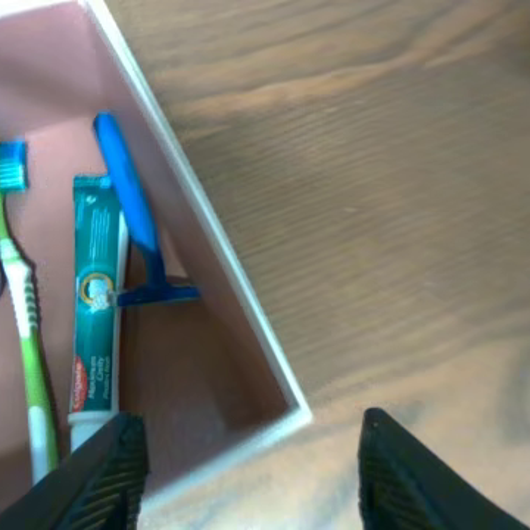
[INFO] claw tip to the toothpaste near (100, 236) distance (inches): 6.2
[INFO] the blue razor near (153, 293) distance from fingertips (inches): 5.8
